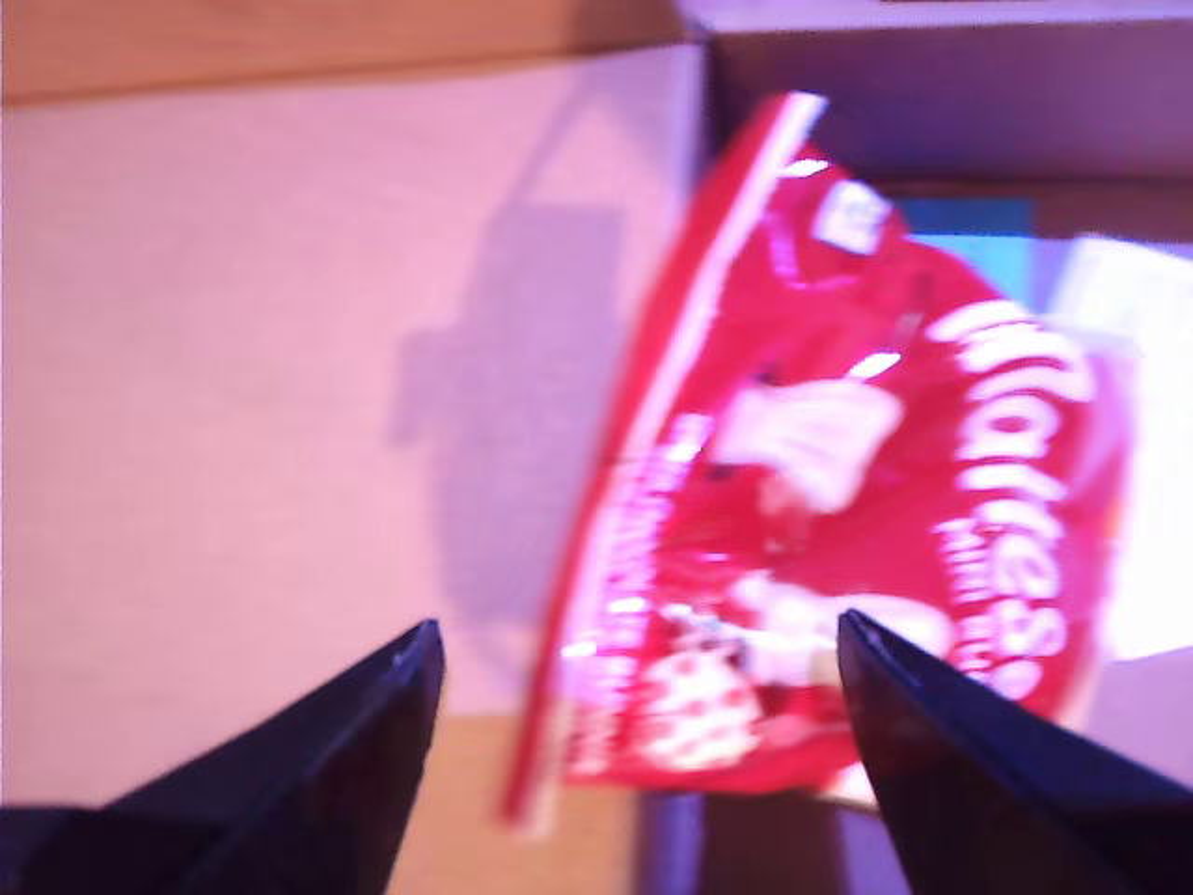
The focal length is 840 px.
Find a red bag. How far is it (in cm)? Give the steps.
Position in the image: (877, 560)
Opposite edges: (607, 442), (1108, 589)
Span in the image = sqrt((1108 - 607)^2 + (589 - 442)^2) = 522 px
Actual span: about 9.1 cm
Depth = focal length * actual span / span in the image = 840 * 9.1 / 522 = 14.6 cm
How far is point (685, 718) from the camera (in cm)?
13.0
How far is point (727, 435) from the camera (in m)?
0.133
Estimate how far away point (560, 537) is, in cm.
15.3
